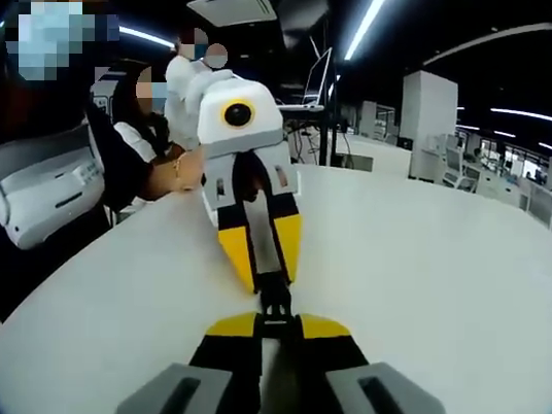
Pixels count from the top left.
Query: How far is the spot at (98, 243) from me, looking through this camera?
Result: about 7.8 inches
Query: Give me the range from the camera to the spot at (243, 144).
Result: about 7.2 inches
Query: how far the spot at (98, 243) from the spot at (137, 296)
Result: about 5.0 inches
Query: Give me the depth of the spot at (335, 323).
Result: about 3.6 inches
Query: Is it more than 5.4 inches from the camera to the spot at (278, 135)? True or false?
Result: true
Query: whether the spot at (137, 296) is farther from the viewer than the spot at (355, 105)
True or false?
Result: false
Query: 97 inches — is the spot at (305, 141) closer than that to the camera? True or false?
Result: true
